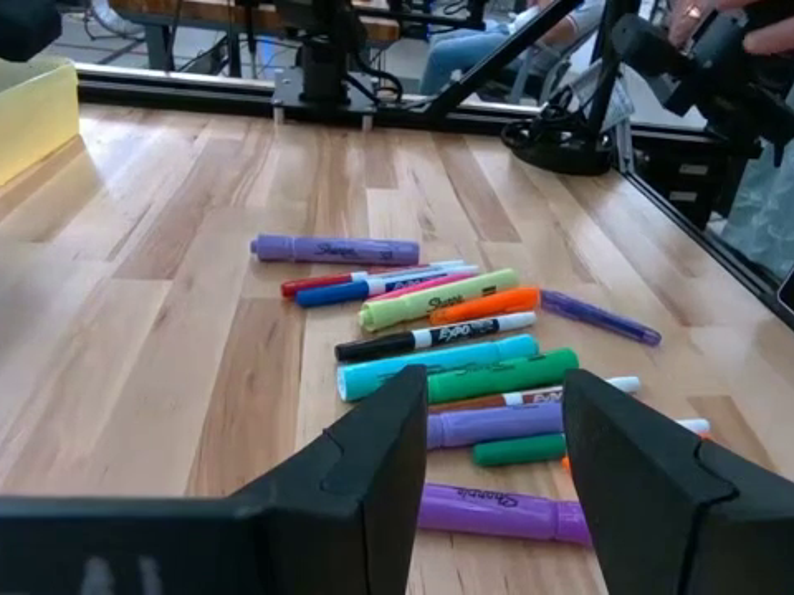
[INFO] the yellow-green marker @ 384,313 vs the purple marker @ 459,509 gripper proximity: purple marker
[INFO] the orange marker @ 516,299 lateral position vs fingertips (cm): 3.2 right
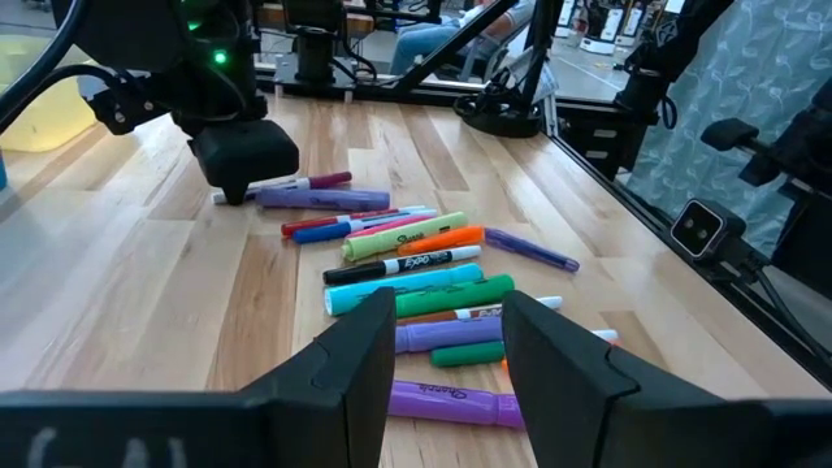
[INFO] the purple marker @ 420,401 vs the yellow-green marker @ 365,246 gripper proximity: purple marker
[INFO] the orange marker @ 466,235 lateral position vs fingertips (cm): 3.2 right
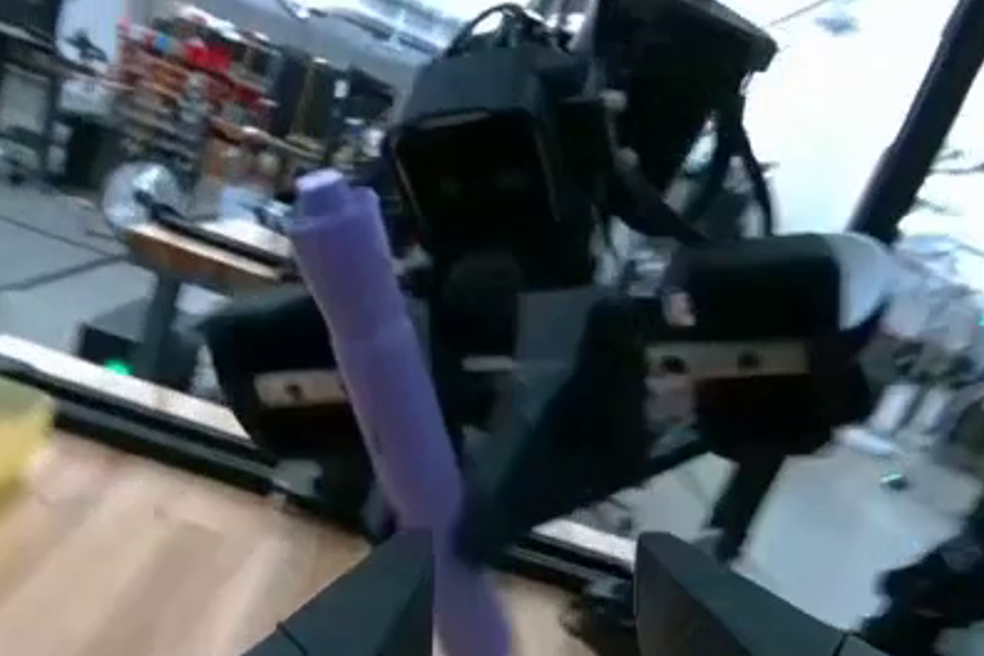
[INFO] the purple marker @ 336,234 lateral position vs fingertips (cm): 3.9 left
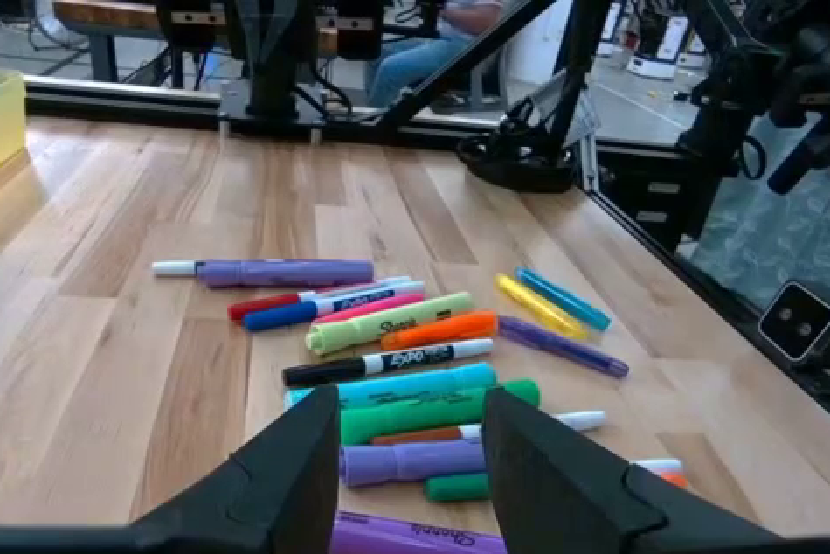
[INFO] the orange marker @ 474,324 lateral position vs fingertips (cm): 5.9 right
